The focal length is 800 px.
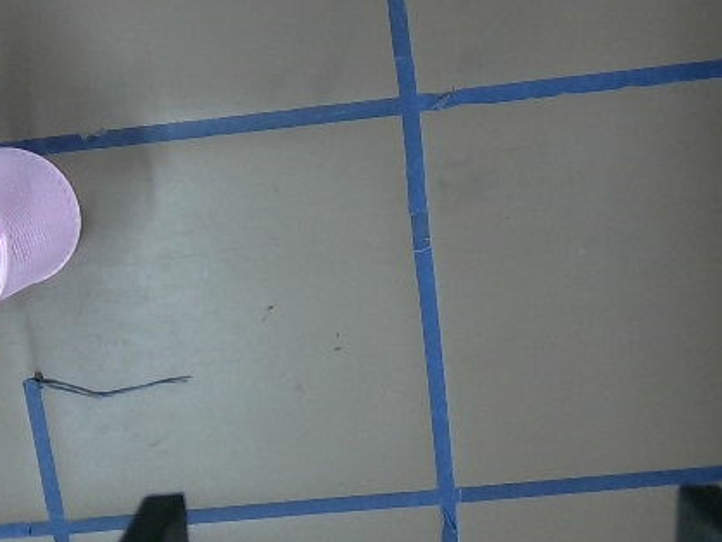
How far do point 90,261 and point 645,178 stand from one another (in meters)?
0.326

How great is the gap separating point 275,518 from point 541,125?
0.289m

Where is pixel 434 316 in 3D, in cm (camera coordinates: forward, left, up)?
(47.3, -4.3, -2.7)

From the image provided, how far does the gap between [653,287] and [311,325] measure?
0.201 metres

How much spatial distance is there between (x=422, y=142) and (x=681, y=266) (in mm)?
165

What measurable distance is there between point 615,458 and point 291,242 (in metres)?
0.234

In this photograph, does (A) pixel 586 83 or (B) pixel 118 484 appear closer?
(A) pixel 586 83

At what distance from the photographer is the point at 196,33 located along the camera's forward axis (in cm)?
44.2

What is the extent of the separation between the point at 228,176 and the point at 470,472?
23.0cm

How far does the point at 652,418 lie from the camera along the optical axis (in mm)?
480

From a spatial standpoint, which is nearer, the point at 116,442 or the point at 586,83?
the point at 586,83

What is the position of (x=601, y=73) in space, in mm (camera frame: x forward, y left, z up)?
(434, -134, 110)

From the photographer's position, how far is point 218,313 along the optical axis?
480mm

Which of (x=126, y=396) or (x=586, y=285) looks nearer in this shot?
(x=586, y=285)

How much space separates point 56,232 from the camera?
439 millimetres

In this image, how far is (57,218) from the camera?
1.447 ft

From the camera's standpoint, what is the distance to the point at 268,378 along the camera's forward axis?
48.8cm

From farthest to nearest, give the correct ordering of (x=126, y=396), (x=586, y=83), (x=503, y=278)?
1. (x=126, y=396)
2. (x=503, y=278)
3. (x=586, y=83)

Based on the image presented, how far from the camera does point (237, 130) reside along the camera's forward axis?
1.487 feet

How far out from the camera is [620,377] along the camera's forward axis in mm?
475

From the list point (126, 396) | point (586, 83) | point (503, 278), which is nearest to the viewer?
point (586, 83)

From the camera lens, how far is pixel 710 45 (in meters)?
0.427

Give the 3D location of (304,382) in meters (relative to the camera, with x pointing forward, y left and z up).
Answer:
(0.487, 0.034, -0.067)
